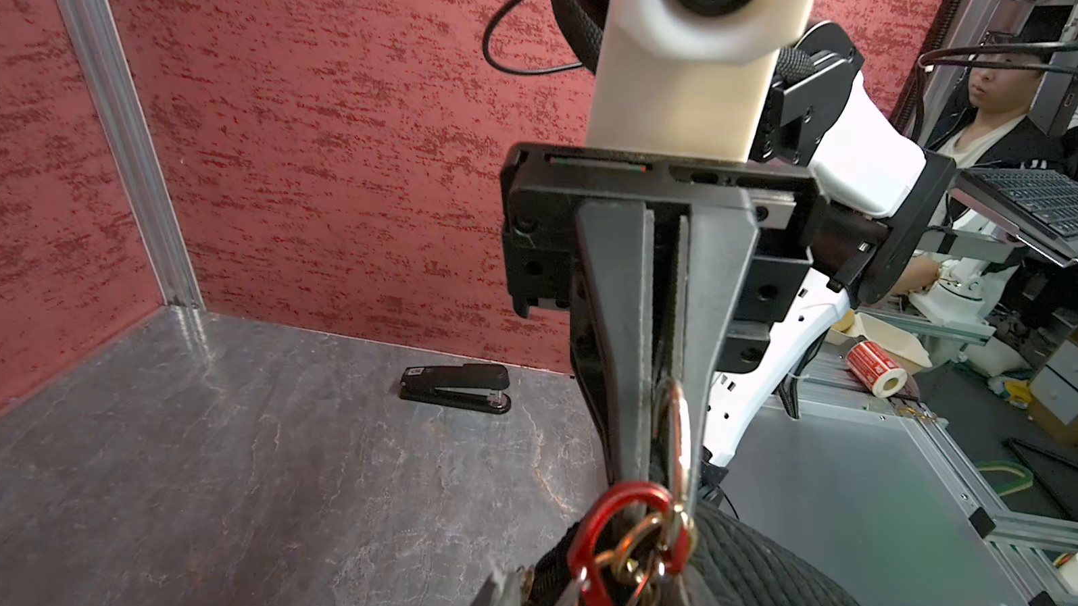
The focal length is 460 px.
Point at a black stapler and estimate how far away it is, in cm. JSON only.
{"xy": [428, 384], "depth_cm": 62.8}
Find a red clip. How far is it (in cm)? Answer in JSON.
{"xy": [630, 494], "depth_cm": 9.6}
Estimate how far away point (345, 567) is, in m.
0.450
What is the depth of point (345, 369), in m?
0.663
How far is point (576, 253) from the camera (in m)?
0.129
